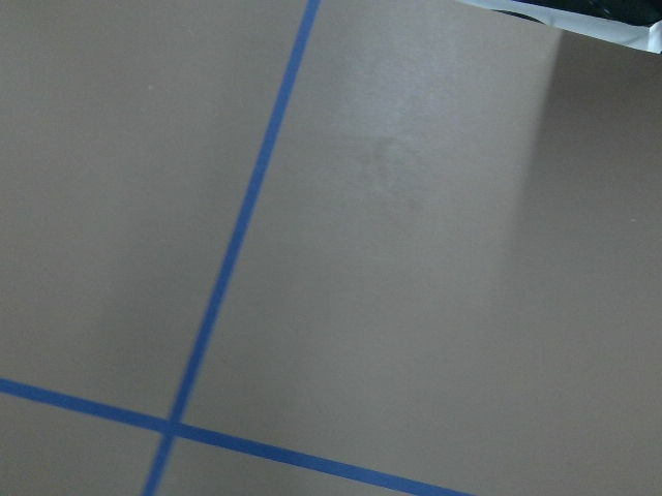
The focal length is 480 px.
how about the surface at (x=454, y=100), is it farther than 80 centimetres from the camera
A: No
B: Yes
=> A: No
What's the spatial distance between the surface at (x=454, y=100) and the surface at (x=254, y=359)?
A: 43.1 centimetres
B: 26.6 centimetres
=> B: 26.6 centimetres
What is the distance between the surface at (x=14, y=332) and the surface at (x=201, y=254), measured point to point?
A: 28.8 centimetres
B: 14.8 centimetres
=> B: 14.8 centimetres
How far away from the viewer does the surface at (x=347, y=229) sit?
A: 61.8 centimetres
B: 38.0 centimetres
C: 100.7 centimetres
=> B: 38.0 centimetres
